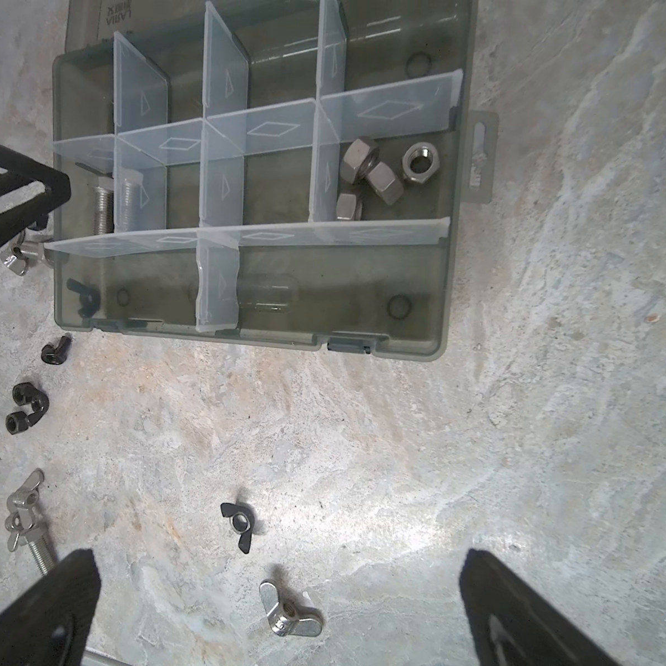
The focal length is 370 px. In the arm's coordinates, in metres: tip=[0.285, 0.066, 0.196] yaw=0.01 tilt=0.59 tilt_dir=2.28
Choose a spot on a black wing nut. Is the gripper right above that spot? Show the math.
Black wing nut: at (85, 294)
Spot straight below the gripper: (376, 427)
Error right in the picture ≈ -0.249 m
Error up in the picture ≈ 0.097 m
Picture right, in the arm's axes = (cos(yaw), sin(yaw)) = (cos(0.01), sin(0.01)) = (1.000, 0.010)
Picture up, in the arm's axes = (-sin(yaw), cos(yaw)) = (-0.010, 1.000)
Move = error right × picture right + error up × picture up = -0.249 × (1.000, 0.010) + 0.097 × (-0.010, 1.000) = (-0.250, 0.095) m
Target = tip + move = (0.285, 0.066) + (-0.250, 0.095) = (0.035, 0.161) m
Length of the move = √((-0.250)² + 0.095²) = 0.267 m
Lined up (within 0.02 m)? 0.267 ≥ 0.02, so no
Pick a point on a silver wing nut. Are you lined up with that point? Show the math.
Silver wing nut: at (288, 616)
Spot straight below the gripper: (376, 427)
Error right in the picture ≈ -0.066 m
Error up in the picture ≈ -0.142 m
Picture right, in the arm's axes = (cos(yaw), sin(yaw)) = (cos(0.01), sin(0.01)) = (1.000, 0.010)
Picture up, in the arm's axes = (-sin(yaw), cos(yaw)) = (-0.010, 1.000)
Move = error right × picture right + error up × picture up = -0.066 × (1.000, 0.010) + (-0.142) × (-0.010, 1.000) = (-0.065, -0.143) m
Target = tip + move = (0.285, 0.066) + (-0.065, -0.143) = (0.220, -0.077) m
Length of the move = √((-0.065)² + (-0.143)²) = 0.157 m
Lined up (within 0.02 m)? 0.157 ≥ 0.02, so no
